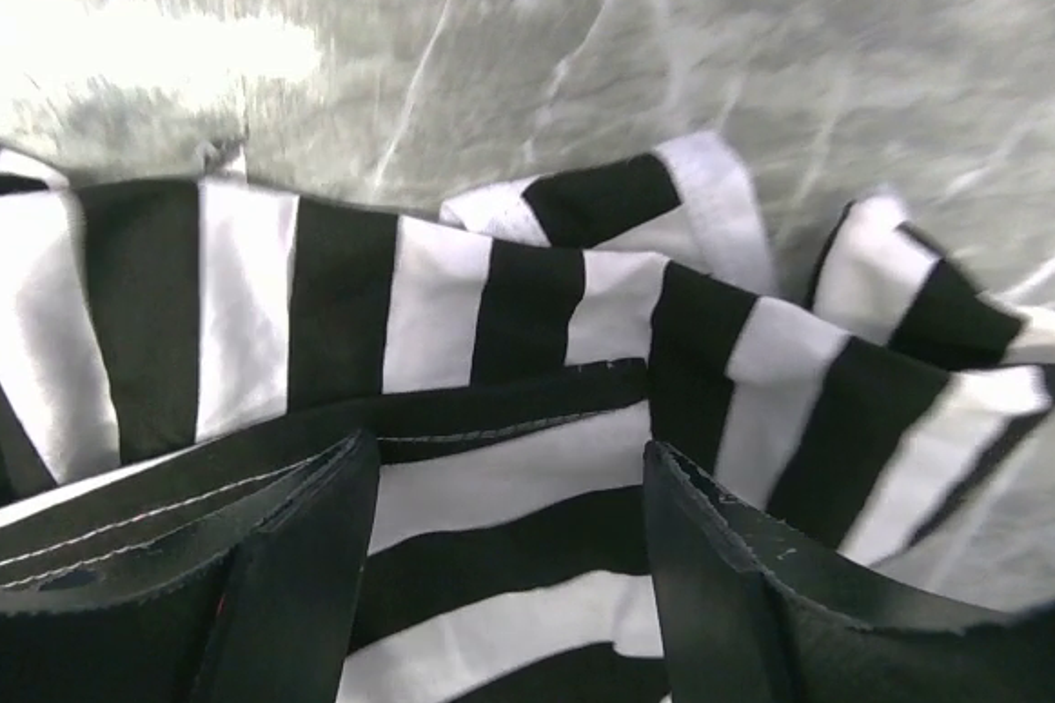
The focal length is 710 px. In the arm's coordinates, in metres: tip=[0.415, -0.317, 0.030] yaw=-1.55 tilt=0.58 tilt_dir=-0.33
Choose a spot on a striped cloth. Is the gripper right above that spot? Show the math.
Striped cloth: at (149, 318)
Spot straight below the gripper: (502, 439)
Error right in the image ≈ -0.067 m
Error up in the image ≈ 0.031 m
Image right, in the arm's axes = (cos(yaw), sin(yaw)) = (cos(-1.55), sin(-1.55)) = (0.021, -1.000)
Image up, in the arm's axes = (-sin(yaw), cos(yaw)) = (1.000, 0.021)
Move = error right × image right + error up × image up = -0.067 × (0.021, -1.000) + 0.031 × (1.000, 0.021) = (0.030, 0.068) m
New position = tip + move = (0.415, -0.317) + (0.030, 0.068) = (0.445, -0.249) m
Length of the move = √(0.030² + 0.068²) = 0.074 m
Lined up (within 0.02 m)? 0.074 ≥ 0.02, so no
